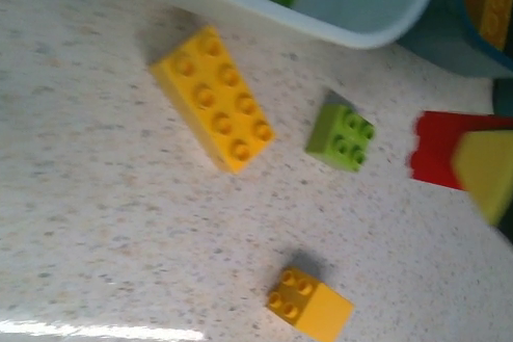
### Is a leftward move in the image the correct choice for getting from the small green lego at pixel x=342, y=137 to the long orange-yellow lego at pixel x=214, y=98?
yes

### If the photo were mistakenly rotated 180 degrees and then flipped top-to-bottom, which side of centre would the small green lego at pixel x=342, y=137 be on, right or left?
left

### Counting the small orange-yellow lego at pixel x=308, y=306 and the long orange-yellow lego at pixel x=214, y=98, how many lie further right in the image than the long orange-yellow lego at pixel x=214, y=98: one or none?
one

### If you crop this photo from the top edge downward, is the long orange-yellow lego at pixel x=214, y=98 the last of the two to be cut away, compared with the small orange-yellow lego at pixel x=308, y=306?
no

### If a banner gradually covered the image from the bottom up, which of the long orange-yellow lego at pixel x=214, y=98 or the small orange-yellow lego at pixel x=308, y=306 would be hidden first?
the small orange-yellow lego

